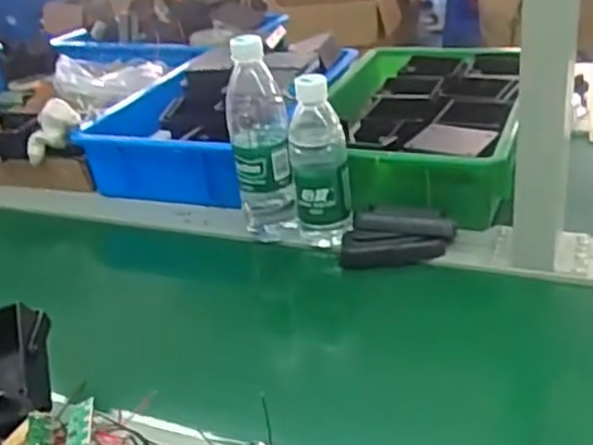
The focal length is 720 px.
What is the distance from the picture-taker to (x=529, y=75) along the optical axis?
25.09 inches

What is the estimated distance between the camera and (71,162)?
3.332 feet

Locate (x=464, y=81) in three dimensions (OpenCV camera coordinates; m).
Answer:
(0.237, -0.199, 1.012)

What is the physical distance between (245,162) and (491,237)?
10.92 inches

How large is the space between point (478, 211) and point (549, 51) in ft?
0.732

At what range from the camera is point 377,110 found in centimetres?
96.2

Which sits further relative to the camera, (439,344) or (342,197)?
(439,344)

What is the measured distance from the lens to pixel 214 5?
1.391 metres

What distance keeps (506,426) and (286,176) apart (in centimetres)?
41.9

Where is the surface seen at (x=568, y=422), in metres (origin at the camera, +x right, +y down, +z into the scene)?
(0.330, 0.243, 0.868)

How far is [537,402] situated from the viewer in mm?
872

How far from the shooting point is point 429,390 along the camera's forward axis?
889mm

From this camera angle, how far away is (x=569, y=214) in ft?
3.297

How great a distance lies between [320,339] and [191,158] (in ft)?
0.894

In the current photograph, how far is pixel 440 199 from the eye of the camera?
79.0cm

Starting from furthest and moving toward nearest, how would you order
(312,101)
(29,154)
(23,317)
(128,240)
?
(128,240) → (29,154) → (312,101) → (23,317)

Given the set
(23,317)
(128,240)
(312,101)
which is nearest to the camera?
(23,317)

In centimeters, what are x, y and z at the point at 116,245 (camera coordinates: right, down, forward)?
(-28.7, 3.7, 115.4)

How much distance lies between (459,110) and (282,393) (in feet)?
1.476

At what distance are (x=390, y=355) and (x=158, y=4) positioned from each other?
102.7 centimetres

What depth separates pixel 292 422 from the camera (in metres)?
0.968

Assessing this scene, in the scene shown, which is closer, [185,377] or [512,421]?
[512,421]

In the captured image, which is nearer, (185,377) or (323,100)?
(323,100)
